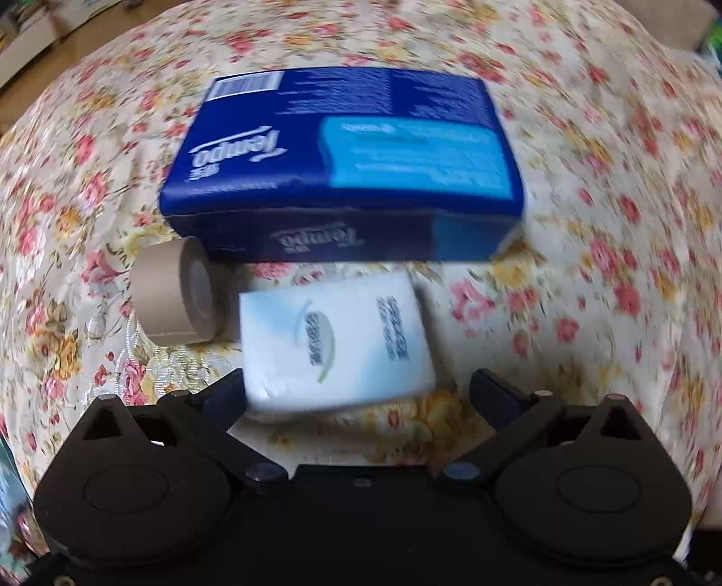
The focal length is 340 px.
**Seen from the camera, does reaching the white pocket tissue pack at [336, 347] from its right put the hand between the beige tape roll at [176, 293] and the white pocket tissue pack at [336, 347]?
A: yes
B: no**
B

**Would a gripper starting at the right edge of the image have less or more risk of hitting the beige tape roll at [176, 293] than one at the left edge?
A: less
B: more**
A

